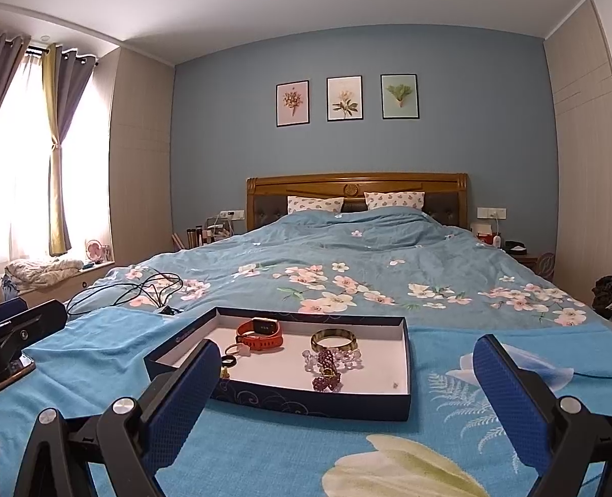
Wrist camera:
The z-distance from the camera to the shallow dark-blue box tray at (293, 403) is 0.27 meters.
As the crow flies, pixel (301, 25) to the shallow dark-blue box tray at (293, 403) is 2.87 meters.
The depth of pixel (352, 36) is 2.24 meters.
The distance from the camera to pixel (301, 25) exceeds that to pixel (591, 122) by 0.90 meters.
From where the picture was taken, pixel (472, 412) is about 0.24 meters away.
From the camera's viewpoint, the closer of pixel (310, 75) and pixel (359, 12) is pixel (359, 12).
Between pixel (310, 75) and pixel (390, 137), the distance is 0.89 meters.
